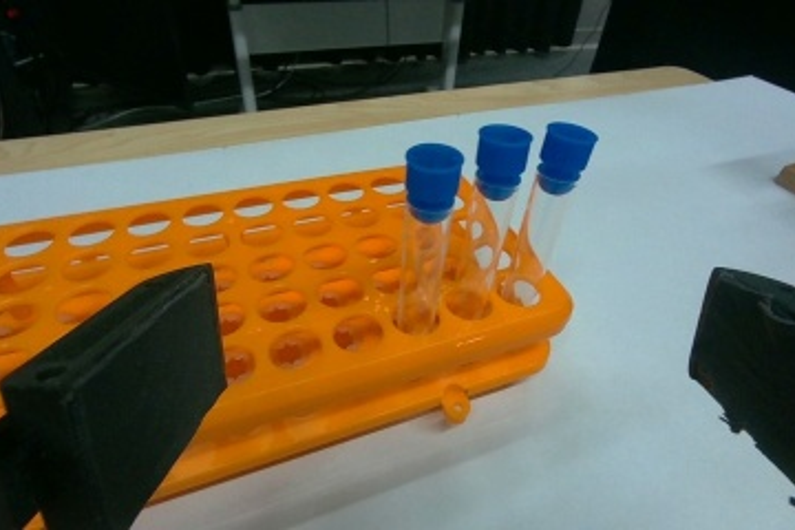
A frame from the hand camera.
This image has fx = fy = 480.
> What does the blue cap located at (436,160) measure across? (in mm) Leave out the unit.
14
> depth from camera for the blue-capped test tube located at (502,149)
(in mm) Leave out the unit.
139
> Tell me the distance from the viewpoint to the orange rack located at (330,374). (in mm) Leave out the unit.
159
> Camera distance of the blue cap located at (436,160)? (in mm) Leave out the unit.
136
